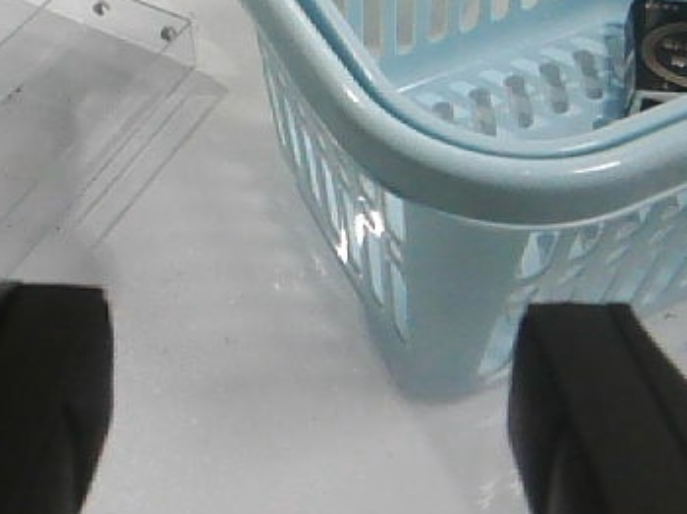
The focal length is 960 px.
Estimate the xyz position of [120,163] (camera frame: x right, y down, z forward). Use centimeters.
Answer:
(-11.2, -4.7, 48.1)

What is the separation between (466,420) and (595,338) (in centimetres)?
30.5

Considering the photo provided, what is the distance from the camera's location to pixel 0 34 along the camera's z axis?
53.5 cm

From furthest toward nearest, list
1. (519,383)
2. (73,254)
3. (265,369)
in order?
(73,254), (265,369), (519,383)

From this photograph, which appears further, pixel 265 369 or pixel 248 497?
pixel 265 369

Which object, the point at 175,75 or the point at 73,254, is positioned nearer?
the point at 73,254

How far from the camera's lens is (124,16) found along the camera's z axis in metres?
0.544

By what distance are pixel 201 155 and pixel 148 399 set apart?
5.22 inches

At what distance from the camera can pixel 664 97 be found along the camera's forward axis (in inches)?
18.19

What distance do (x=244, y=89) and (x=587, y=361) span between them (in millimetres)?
428

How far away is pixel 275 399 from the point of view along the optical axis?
410mm

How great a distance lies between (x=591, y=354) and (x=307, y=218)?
1.190ft

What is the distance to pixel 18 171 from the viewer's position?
47.8cm

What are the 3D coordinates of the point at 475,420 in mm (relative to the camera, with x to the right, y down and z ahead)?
(54, 66, 405)

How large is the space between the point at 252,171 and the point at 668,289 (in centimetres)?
20.1

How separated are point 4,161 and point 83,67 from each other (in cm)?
7.3

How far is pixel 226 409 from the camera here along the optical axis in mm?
408

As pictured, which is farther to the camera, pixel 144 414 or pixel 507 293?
pixel 144 414

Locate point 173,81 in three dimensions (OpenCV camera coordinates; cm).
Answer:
(-9.2, -9.5, 51.4)

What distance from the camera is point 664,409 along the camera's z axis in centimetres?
9.4

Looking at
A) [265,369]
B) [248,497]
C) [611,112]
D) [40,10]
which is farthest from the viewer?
[40,10]

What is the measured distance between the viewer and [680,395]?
9.6cm

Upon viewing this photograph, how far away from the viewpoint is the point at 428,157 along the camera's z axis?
0.795 ft
